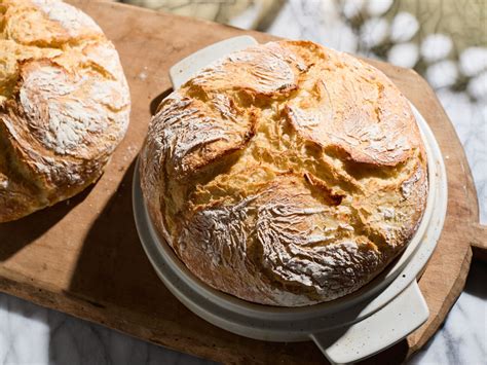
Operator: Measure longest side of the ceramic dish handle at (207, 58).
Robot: ~3.2 inches
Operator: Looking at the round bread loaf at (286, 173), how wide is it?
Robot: ~8.4 inches
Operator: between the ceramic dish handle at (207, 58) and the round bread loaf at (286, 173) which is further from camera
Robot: The ceramic dish handle
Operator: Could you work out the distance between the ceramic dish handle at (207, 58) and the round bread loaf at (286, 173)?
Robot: ~7.4 inches
